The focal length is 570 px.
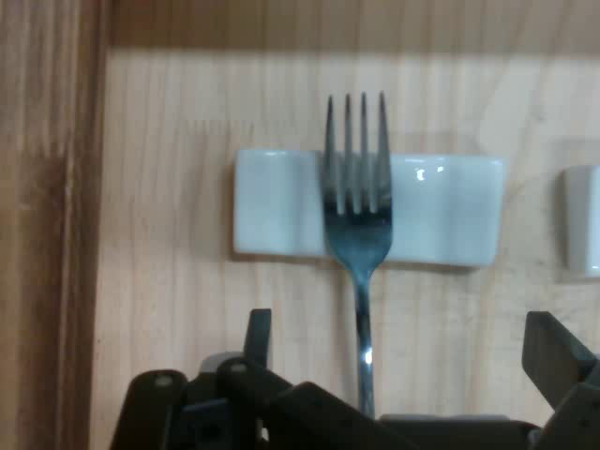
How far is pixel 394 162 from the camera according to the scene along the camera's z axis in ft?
0.73

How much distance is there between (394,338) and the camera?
0.799ft

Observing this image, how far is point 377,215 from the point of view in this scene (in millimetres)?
225

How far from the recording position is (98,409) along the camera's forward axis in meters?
0.26

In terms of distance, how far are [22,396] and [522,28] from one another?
0.23 metres

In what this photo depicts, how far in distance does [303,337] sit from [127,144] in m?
0.12

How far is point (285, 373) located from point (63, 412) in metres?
0.12

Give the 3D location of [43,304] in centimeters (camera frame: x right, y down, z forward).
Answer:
(-6.3, 2.0, 14.1)

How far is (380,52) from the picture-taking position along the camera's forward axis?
24.3 centimetres

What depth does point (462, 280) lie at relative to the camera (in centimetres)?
24.1

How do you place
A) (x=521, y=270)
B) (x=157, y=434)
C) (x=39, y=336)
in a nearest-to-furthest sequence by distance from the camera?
(x=157, y=434), (x=39, y=336), (x=521, y=270)

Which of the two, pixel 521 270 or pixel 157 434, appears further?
pixel 521 270

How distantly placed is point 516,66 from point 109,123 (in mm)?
177

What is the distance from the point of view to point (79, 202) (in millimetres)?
146

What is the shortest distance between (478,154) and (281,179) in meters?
0.08

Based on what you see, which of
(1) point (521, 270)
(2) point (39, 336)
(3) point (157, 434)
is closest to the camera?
(3) point (157, 434)

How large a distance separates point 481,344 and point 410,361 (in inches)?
1.20

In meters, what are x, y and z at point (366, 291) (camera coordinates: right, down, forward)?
(0.026, 0.027, 0.226)

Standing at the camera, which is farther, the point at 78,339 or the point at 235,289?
the point at 235,289

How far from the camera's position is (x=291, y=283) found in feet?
0.81

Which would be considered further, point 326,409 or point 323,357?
point 323,357

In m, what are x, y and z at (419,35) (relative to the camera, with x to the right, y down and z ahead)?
(0.050, -0.080, 0.242)

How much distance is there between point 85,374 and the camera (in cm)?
14.8
